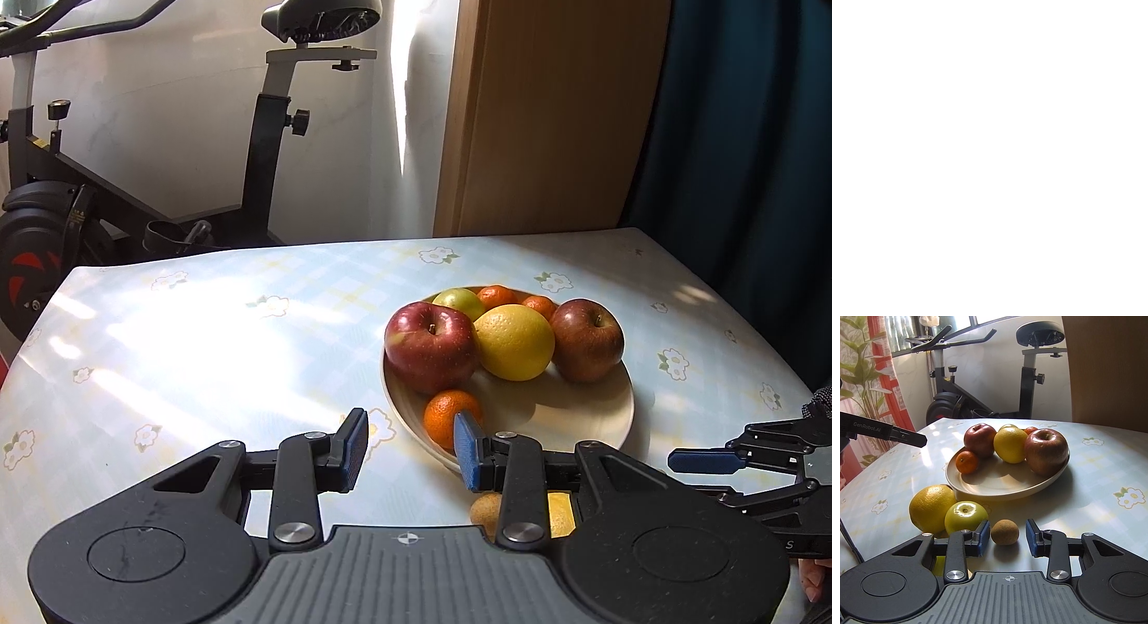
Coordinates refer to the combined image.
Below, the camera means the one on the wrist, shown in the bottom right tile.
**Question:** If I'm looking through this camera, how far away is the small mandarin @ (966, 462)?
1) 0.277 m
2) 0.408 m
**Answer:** 1

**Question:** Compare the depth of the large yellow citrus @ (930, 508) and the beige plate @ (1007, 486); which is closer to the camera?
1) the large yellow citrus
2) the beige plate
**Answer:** 1

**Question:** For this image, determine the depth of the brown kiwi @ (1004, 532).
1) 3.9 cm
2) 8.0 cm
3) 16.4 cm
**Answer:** 3

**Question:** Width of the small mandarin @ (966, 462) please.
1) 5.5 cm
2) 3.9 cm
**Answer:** 2

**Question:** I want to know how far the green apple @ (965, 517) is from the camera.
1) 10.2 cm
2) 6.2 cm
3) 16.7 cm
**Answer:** 3

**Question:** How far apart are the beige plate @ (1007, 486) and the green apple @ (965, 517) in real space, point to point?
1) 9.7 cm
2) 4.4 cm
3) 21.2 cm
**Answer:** 1

